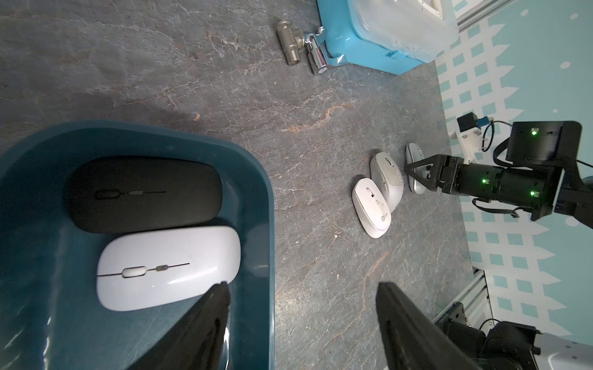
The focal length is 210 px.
left or right the black mouse at x=144, y=193: left
camera depth of the black mouse at x=144, y=193: 17.4 centimetres
the white mouse at x=167, y=263 fingertip range: 13.8 centimetres
